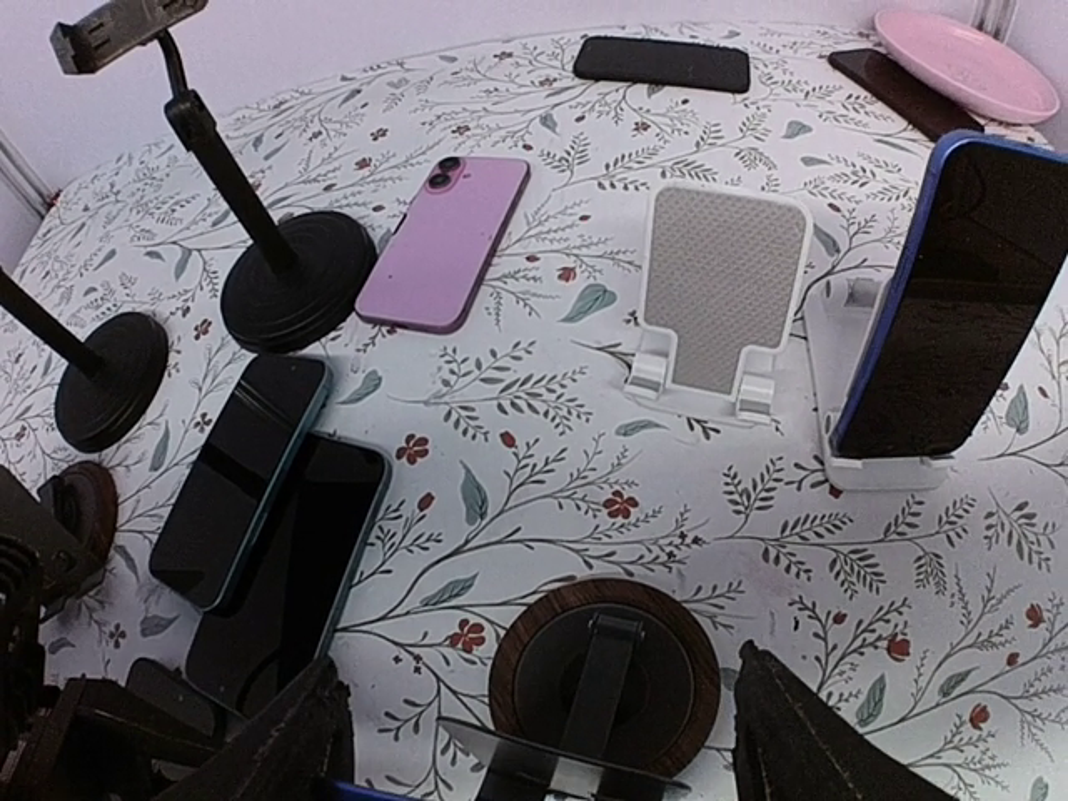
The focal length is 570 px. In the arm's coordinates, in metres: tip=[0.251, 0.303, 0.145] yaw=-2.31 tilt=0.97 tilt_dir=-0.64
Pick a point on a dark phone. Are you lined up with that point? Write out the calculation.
Dark phone: at (236, 476)
Spot straight below the gripper: (589, 690)
Gap right in the image ≈ -0.178 m
Gap up in the image ≈ 0.100 m
Image right, in the arm's axes = (cos(yaw), sin(yaw)) = (cos(-2.31), sin(-2.31)) = (-0.674, -0.739)
Image up, in the arm's axes = (-sin(yaw), cos(yaw)) = (0.739, -0.674)
Move = gap right * image right + gap up * image up = -0.178 * (-0.674, -0.739) + 0.100 * (0.739, -0.674) = (0.194, 0.064) m
Target = tip + move = (0.251, 0.303) + (0.194, 0.064) = (0.445, 0.367) m
Length of the move = sqrt(0.194^2 + 0.064^2) = 0.204 m
Lined up (within 0.02 m)? 0.204 >= 0.02, so no
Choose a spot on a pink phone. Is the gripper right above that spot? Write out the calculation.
Pink phone: at (421, 287)
Spot straight below the gripper: (589, 690)
Gap right in the image ≈ -0.085 m
Gap up in the image ≈ 0.215 m
Image right, in the arm's axes = (cos(yaw), sin(yaw)) = (cos(-2.31), sin(-2.31)) = (-0.674, -0.739)
Image up, in the arm's axes = (-sin(yaw), cos(yaw)) = (0.739, -0.674)
Move = gap right * image right + gap up * image up = -0.085 * (-0.674, -0.739) + 0.215 * (0.739, -0.674) = (0.216, -0.082) m
Target = tip + move = (0.251, 0.303) + (0.216, -0.082) = (0.467, 0.221) m
Length of the move = sqrt(0.216^2 + (-0.082)^2) = 0.231 m
Lined up (within 0.02 m)? 0.231 >= 0.02, so no
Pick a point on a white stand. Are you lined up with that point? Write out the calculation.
White stand: at (843, 307)
Spot straight below the gripper: (589, 690)
Gap right in the image ≈ 0.142 m
Gap up in the image ≈ 0.168 m
Image right, in the arm's axes = (cos(yaw), sin(yaw)) = (cos(-2.31), sin(-2.31)) = (-0.674, -0.739)
Image up, in the arm's axes = (-sin(yaw), cos(yaw)) = (0.739, -0.674)
Move = gap right * image right + gap up * image up = 0.142 * (-0.674, -0.739) + 0.168 * (0.739, -0.674) = (0.028, -0.218) m
Target = tip + move = (0.251, 0.303) + (0.028, -0.218) = (0.279, 0.085) m
Length of the move = sqrt(0.028^2 + (-0.218)^2) = 0.220 m
Lined up (within 0.02 m)? 0.220 >= 0.02, so no
